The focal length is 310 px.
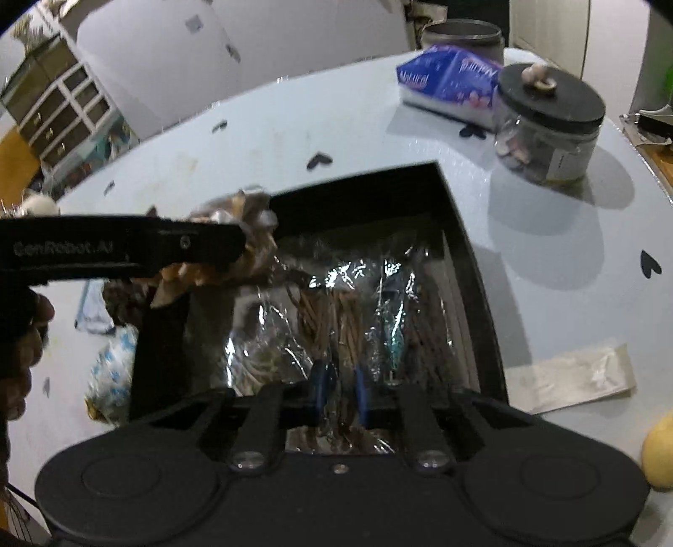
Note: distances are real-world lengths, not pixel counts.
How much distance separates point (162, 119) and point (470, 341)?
1.36 metres

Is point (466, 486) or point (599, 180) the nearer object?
point (466, 486)

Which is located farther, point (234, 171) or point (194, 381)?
point (234, 171)

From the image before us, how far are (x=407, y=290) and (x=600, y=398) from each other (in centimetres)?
15.0

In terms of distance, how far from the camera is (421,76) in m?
0.27

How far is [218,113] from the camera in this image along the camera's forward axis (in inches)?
16.96

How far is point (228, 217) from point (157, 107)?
4.082 feet

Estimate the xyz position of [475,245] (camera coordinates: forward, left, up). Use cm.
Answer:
(21.4, -9.7, 3.4)

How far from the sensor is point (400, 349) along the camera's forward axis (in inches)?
6.40

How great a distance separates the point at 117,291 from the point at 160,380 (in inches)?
4.25

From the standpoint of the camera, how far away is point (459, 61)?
23.7 cm

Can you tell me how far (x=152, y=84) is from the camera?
0.83 metres

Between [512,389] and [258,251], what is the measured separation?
0.562 ft

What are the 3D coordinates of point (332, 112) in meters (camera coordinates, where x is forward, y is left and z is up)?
(0.339, 0.014, 0.222)

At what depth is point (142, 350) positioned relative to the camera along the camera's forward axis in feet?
0.55

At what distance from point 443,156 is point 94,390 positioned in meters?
0.37

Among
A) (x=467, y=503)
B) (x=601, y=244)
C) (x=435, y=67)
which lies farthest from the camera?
(x=435, y=67)

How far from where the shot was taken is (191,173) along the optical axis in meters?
0.36

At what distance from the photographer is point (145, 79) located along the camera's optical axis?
2.634 feet

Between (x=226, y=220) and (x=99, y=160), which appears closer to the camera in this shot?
(x=226, y=220)

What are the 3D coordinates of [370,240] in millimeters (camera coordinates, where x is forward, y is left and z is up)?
(206, -18, 34)

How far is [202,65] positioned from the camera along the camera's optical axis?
32.23 inches

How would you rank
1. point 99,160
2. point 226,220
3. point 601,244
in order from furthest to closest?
point 99,160
point 601,244
point 226,220
